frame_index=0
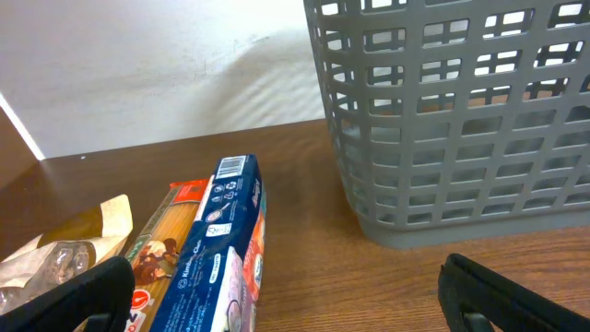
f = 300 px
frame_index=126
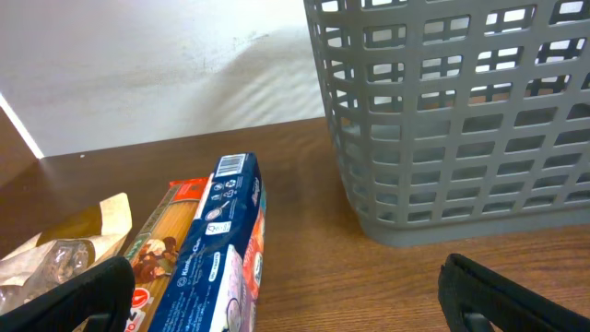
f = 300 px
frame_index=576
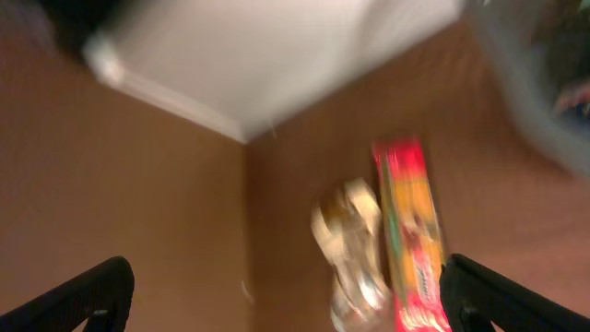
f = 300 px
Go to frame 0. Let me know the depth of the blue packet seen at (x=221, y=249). Looks like 0.238 m.
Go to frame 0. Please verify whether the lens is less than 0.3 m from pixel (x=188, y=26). Nope.
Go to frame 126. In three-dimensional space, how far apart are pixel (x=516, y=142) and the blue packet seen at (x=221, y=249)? Approximately 0.242 m.
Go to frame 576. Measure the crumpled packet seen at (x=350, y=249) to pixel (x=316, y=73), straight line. Somewhere around 0.389 m.
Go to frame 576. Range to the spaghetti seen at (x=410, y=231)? I'd estimate 0.472 m.
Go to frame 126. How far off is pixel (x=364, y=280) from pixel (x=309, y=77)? About 0.410 m, straight-line.
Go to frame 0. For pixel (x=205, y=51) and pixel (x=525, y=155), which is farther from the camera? Farther: pixel (x=205, y=51)
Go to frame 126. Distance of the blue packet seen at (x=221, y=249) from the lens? The blue packet seen at (x=221, y=249) sits about 0.235 m away.
